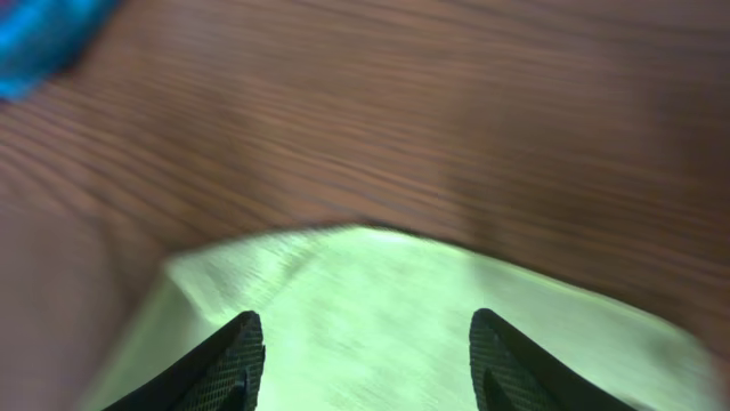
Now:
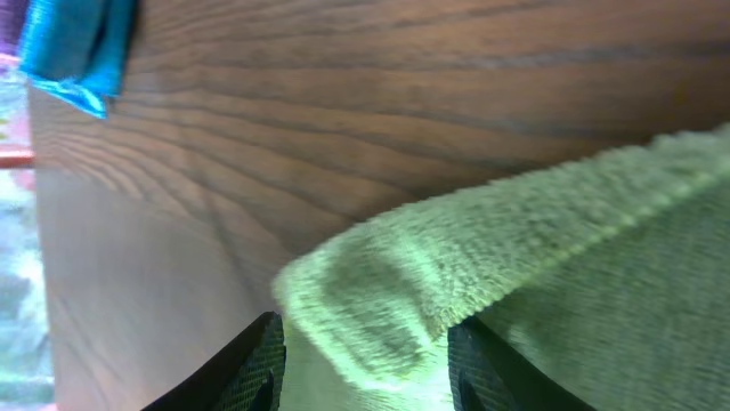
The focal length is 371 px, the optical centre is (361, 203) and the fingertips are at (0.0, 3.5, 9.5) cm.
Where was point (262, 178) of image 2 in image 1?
[163, 210]
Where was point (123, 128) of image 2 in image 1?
[12, 130]
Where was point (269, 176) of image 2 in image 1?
[169, 210]
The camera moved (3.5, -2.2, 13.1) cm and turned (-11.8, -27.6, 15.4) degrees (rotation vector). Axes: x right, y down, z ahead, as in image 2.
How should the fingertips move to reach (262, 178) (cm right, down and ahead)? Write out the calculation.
In image 1: (163, 210)
Lens distortion: small
With the camera's turn undone = (163, 210) rotated by (11.8, 27.6, -15.4) degrees = (354, 160)
Shift in x = 354 - 262 = 92 px
Pixels from centre = 354 - 361 = -7 px
Depth = (focal length · move right - pixels from centre · move ahead) / shift = (371 · 3.5 - (-7) · 13.1) / 92 = (1298.5 - (-91.7)) / 92 = 1390.2 / 92 = 15.1 cm
Right of the camera = (x - centre x) · depth / focal length = (262 - 361) · 15.1 / 371 = -4.0 cm
Down from the camera = (y - centre y) · depth / focal length = (178 - 203) · 15.1 / 371 = -1.0 cm
From the fingertips = (right, down, depth) - fingertips = (-4.0, -1.0, 15.1) - (0.0, 3.5, 9.5) = (-4.0, -4.5, 5.6) cm
Is that point where the fingertips would close? no
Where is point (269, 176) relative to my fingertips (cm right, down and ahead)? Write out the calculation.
In image 1: (169, 210)
Lens distortion: small
With the camera's turn undone = (169, 210) rotated by (11.8, 27.6, -15.4) degrees = (358, 159)
Shift in x = 358 - 269 = 89 px
Pixels from centre = 358 - 361 = -3 px
Depth = (focal length · move right - pixels from centre · move ahead) / shift = (371 · 3.5 - (-3) · 13.1) / 89 = (1298.5 - (-39.3)) / 89 = 1337.8 / 89 = 15.0 cm
Right of the camera = (x - centre x) · depth / focal length = (269 - 361) · 15.0 / 371 = -3.7 cm
Down from the camera = (y - centre y) · depth / focal length = (176 - 203) · 15.0 / 371 = -1.1 cm
From the fingertips = (right, down, depth) - fingertips = (-3.7, -1.1, 15.0) - (0.0, 3.5, 9.5) = (-3.7, -4.6, 5.5) cm
Is that point where the fingertips would close? no
